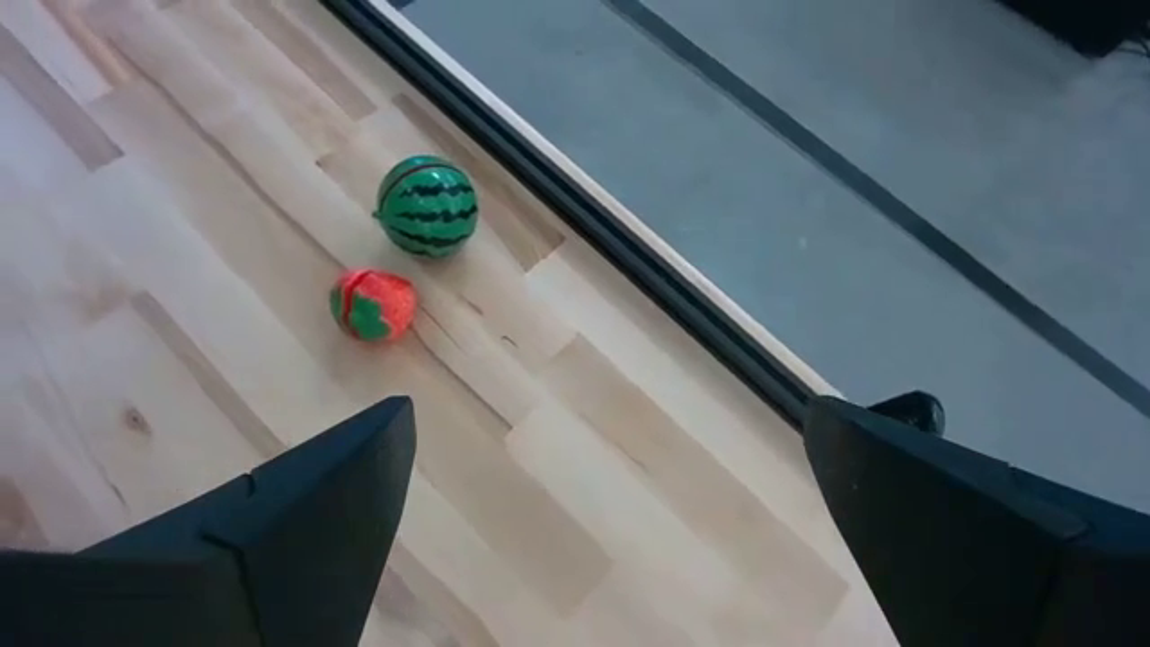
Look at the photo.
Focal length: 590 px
Hey, how wide's the striped melon at (428,207)? Report lengths in cm. A rough figure will do. Just the number. 6
